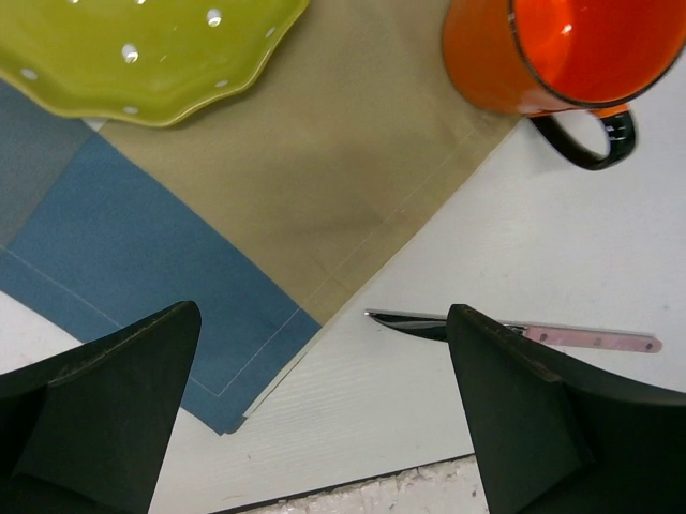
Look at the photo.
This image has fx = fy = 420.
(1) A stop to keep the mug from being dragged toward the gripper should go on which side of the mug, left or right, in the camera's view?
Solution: left
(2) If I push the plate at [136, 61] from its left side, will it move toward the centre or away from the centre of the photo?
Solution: toward the centre
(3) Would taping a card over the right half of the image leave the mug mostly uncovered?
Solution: no
